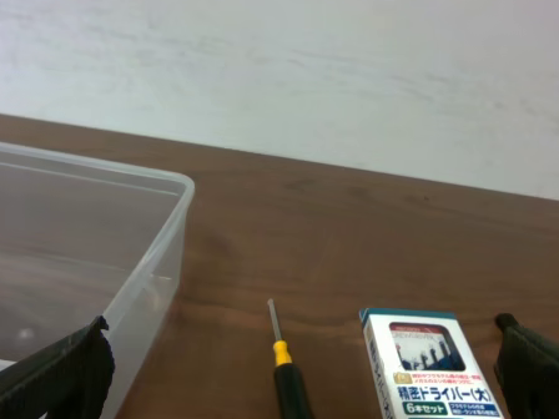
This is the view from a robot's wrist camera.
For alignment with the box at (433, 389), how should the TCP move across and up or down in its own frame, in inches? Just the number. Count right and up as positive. 4, -6
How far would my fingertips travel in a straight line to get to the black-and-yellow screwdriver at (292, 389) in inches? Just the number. 8
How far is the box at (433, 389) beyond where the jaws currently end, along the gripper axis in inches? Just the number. 5
